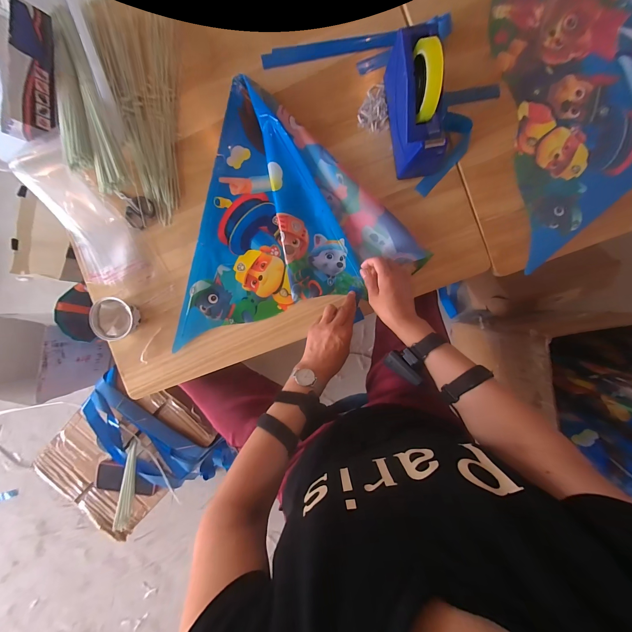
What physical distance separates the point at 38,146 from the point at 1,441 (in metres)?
1.31

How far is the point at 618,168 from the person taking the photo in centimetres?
53.0

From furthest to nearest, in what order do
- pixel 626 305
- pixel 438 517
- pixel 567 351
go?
pixel 626 305 → pixel 567 351 → pixel 438 517

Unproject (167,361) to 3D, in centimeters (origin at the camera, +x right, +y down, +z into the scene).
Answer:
(-30.8, 9.4, 55.9)

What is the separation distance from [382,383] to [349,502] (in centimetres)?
34.9

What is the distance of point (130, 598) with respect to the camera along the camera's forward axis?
1169 millimetres

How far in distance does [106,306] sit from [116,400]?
377 millimetres

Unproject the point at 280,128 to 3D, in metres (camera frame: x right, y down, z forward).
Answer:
(-0.068, -0.362, 0.519)

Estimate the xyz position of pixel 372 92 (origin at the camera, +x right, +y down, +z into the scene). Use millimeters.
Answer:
(112, -444, 535)

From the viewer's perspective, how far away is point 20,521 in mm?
1133

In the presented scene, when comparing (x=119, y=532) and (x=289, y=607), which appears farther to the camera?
(x=119, y=532)

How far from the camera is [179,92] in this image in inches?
21.32

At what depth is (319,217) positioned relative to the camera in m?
0.54

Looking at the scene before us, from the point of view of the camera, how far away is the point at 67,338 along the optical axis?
0.90 metres

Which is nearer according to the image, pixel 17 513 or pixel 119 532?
pixel 119 532

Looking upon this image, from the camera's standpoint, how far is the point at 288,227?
0.53 meters

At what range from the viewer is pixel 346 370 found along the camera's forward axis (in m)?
1.09

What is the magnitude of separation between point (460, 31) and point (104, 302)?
870 millimetres

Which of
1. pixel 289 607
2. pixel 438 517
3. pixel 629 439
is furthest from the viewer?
pixel 629 439

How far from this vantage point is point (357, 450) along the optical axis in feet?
1.21

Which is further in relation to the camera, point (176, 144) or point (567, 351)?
point (567, 351)

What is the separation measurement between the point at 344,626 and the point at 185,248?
1.923 ft

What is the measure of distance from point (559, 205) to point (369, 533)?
67.7 cm
